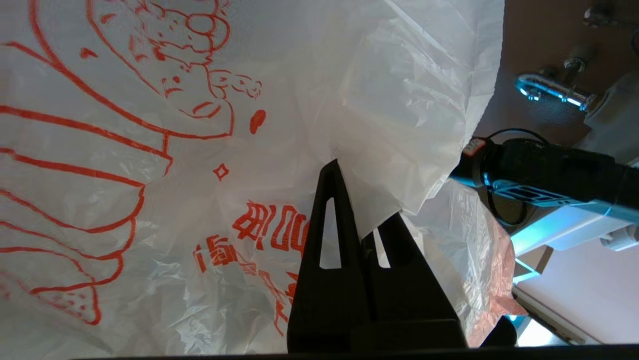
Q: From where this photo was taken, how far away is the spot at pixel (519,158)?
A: 449mm.
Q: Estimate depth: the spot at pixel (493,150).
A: Around 483mm.
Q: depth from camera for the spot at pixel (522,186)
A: Looks like 442mm.
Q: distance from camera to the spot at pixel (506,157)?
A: That's 462mm.
